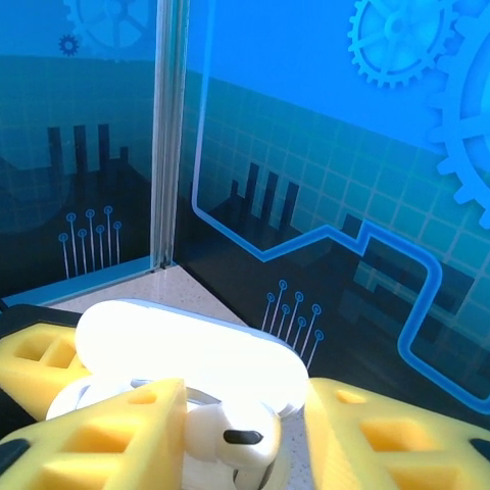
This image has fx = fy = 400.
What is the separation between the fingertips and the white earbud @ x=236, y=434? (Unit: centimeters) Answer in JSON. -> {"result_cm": 0.9}
